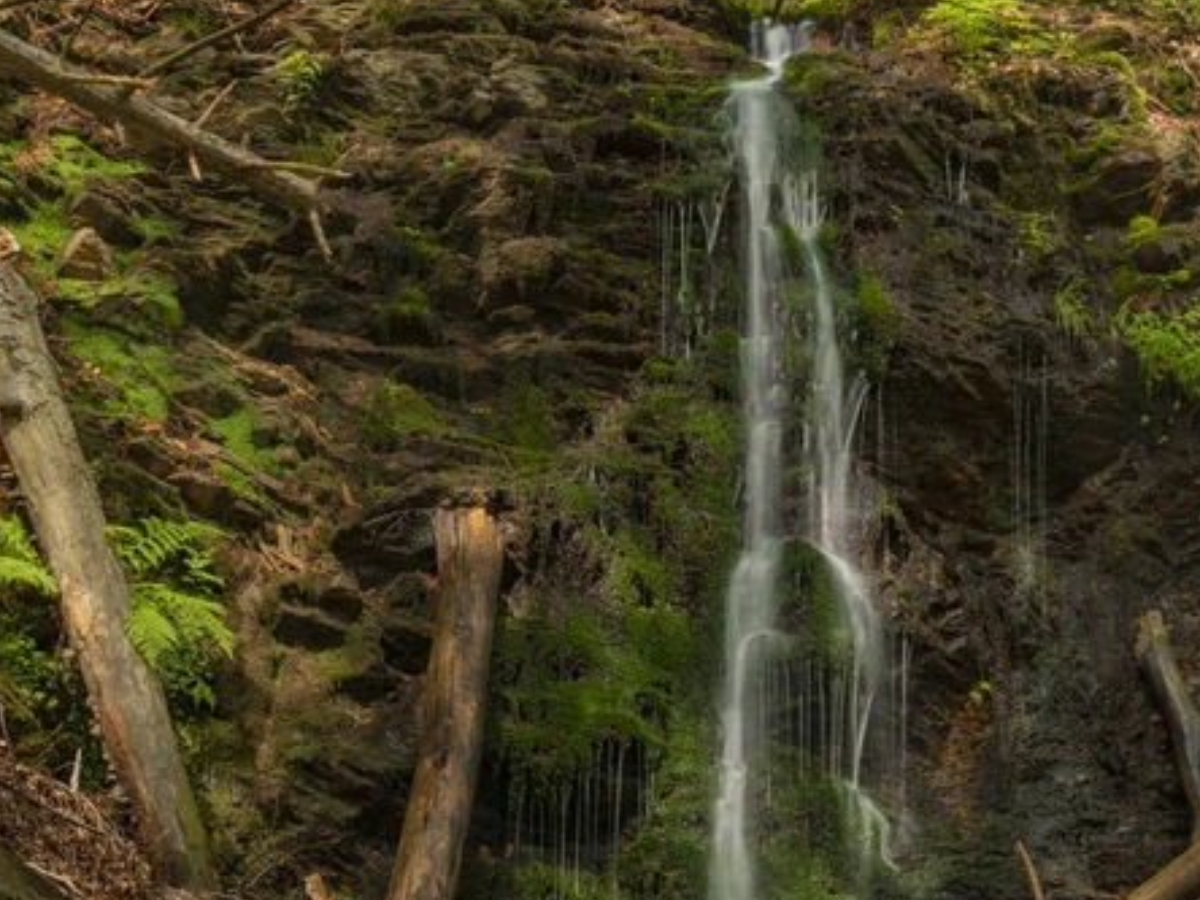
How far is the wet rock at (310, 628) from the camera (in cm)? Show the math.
Edges: (273, 622), (346, 640)
Real size: about 37.1 cm
Size in the image = sqrt((346 - 273)^2 + (640 - 622)^2) = 75 px
Focal length: about 1440 px
Distance = focal length * real size / size in the image = 1440 * 37.1 / 75 = 712.3 cm
